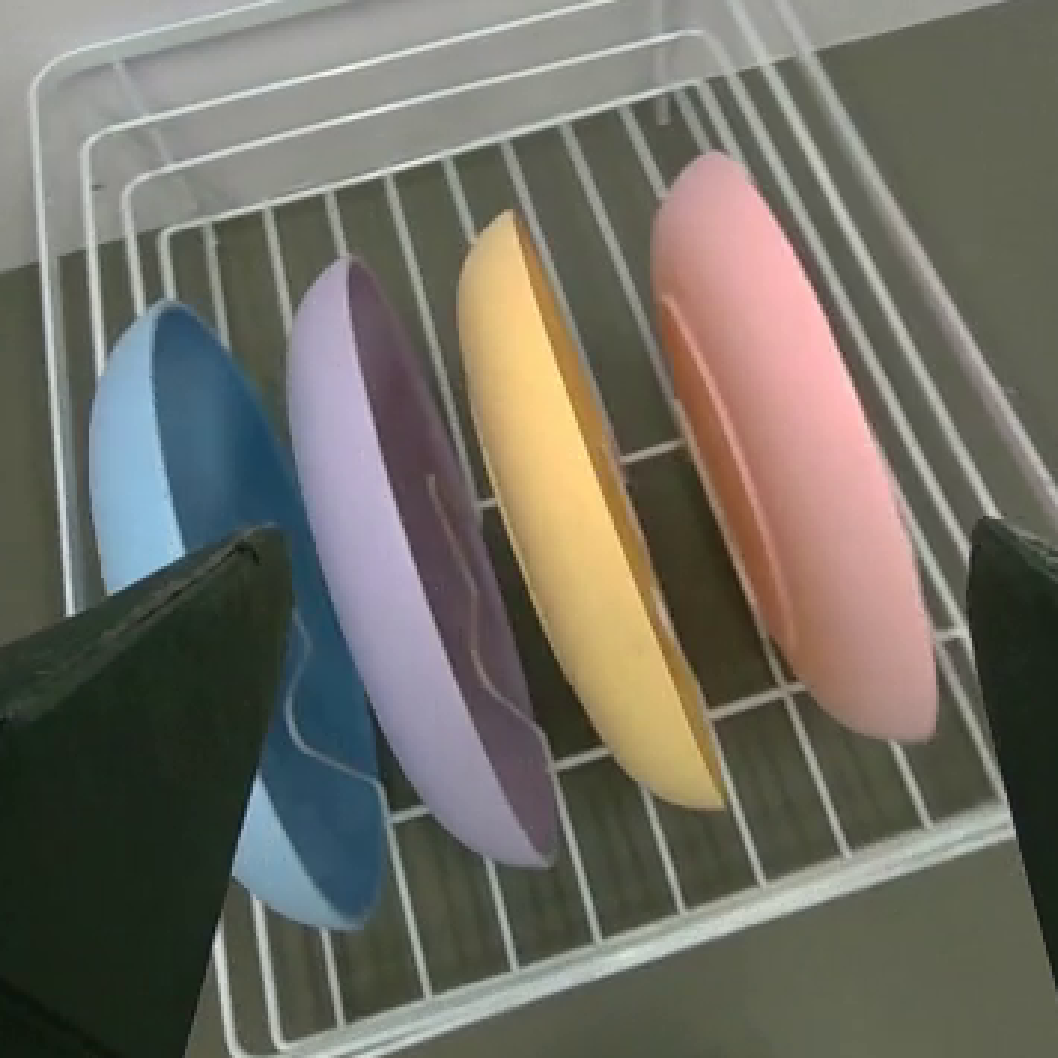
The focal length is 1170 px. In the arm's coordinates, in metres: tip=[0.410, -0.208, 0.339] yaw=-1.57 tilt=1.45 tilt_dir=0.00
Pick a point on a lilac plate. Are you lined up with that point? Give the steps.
Lilac plate: pixel (385, 496)
Spot straight below the gripper: (653, 933)
Gap right in the picture ≈ -0.061 m
Gap up in the picture ≈ 0.069 m
Picture right, in the arm's axes = (cos(yaw), sin(yaw)) = (cos(-1.57), sin(-1.57)) = (0.001, -1.000)
Picture up, in the arm's axes = (-sin(yaw), cos(yaw)) = (1.000, 0.001)
Move = gap right × picture right + gap up × picture up = -0.061 × (0.001, -1.000) + 0.069 × (1.000, 0.001) = (0.069, 0.061) m
Target = tip + move = (0.410, -0.208) + (0.069, 0.061) = (0.479, -0.147) m
Length of the move = √(0.069² + 0.061²) = 0.092 m
Lined up (within 0.02 m)? 0.092 ≥ 0.02, so no
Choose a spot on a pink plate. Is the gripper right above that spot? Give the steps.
Pink plate: pixel (785, 445)
Spot straight below the gripper: (653, 933)
Gap right in the picture ≈ 0.038 m
Gap up in the picture ≈ 0.093 m
Picture right, in the arm's axes = (cos(yaw), sin(yaw)) = (cos(-1.57), sin(-1.57)) = (0.001, -1.000)
Picture up, in the arm's axes = (-sin(yaw), cos(yaw)) = (1.000, 0.001)
Move = gap right × picture right + gap up × picture up = 0.038 × (0.001, -1.000) + 0.093 × (1.000, 0.001) = (0.093, -0.038) m
Target = tip + move = (0.410, -0.208) + (0.093, -0.038) = (0.503, -0.246) m
Length of the move = √(0.093² + (-0.038)²) = 0.100 m
Lined up (within 0.02 m)? 0.100 ≥ 0.02, so no
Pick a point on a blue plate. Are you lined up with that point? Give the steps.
Blue plate: pixel (227, 472)
Spot straight below the gripper: (653, 933)
Gap right in the picture ≈ -0.143 m
Gap up in the picture ≈ 0.132 m
Picture right, in the arm's axes = (cos(yaw), sin(yaw)) = (cos(-1.57), sin(-1.57)) = (0.001, -1.000)
Picture up, in the arm's axes = (-sin(yaw), cos(yaw)) = (1.000, 0.001)
Move = gap right × picture right + gap up × picture up = -0.143 × (0.001, -1.000) + 0.132 × (1.000, 0.001) = (0.132, 0.143) m
Target = tip + move = (0.410, -0.208) + (0.132, 0.143) = (0.542, -0.065) m
Length of the move = √(0.132² + 0.143²) = 0.195 m
Lined up (within 0.02 m)? 0.195 ≥ 0.02, so no
